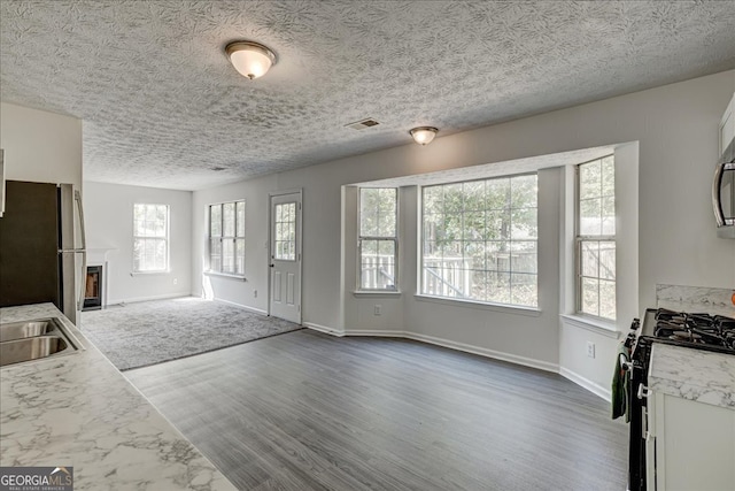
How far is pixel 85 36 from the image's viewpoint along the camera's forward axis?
6.37 feet

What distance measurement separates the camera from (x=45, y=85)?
8.44 feet

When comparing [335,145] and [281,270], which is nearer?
[335,145]

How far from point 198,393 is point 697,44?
434cm

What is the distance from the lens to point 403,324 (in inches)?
190

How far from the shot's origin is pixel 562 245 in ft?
11.6

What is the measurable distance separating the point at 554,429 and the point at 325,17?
3.02 meters

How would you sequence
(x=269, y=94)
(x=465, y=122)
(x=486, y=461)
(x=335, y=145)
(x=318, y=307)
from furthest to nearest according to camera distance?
(x=318, y=307) → (x=335, y=145) → (x=465, y=122) → (x=269, y=94) → (x=486, y=461)

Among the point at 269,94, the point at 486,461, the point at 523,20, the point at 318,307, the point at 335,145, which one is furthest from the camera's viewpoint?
the point at 318,307

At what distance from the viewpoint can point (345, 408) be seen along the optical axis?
2783 mm

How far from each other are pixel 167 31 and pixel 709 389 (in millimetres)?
2895

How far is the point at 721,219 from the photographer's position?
69.9 inches

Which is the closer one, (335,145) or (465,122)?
(465,122)

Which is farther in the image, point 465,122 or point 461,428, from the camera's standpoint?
point 465,122

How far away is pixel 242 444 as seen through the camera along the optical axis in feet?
7.53

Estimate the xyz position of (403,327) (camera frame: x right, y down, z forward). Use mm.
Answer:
(504, 1136, 4816)

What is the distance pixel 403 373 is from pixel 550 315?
1.64 m

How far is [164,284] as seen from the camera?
7.80m

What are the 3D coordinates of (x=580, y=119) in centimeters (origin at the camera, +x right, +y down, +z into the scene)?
(181, -107, 293)

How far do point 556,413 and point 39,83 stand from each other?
4628 millimetres

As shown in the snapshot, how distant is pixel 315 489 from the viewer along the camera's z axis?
190cm

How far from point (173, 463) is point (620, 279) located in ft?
10.8

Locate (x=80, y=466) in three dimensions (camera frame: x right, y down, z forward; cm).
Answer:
(-59, 46, 71)
